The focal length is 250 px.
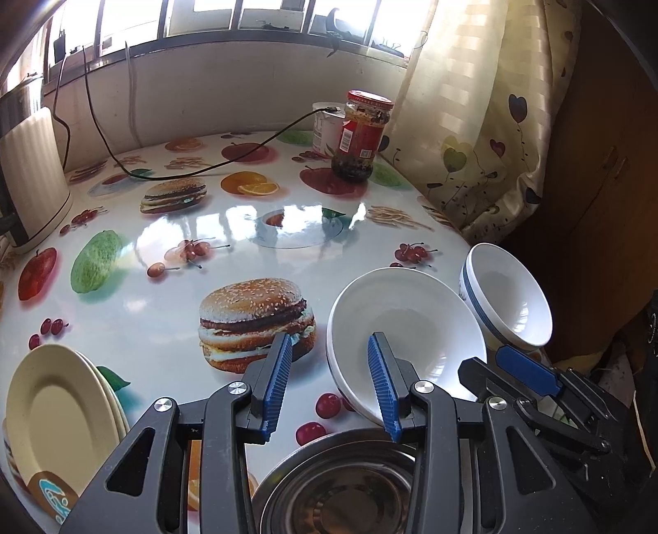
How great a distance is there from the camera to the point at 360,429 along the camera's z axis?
0.395 feet

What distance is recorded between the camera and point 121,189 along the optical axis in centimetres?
26.6

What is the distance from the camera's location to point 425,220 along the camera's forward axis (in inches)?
13.35

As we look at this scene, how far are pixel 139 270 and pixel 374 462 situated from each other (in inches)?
9.99

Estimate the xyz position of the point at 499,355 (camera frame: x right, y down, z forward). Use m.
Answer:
(0.126, 0.058, 0.146)

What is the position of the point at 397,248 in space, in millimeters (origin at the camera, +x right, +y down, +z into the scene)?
(83, -31, 286)

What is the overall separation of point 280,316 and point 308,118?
1.510 feet

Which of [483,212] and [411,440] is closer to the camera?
[411,440]

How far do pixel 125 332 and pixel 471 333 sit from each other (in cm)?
26.9

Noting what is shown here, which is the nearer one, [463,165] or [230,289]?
[230,289]

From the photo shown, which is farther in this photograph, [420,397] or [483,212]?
[483,212]

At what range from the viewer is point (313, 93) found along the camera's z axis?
16.90 inches

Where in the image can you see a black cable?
(184, 175)

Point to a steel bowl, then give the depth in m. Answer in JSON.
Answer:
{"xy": [337, 485], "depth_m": 0.113}

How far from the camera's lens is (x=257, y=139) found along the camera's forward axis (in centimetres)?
42.2

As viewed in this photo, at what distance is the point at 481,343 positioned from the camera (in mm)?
146

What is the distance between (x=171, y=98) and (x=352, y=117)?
1.151 ft

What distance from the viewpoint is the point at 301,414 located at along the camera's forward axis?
15.6cm

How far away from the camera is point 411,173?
490 mm
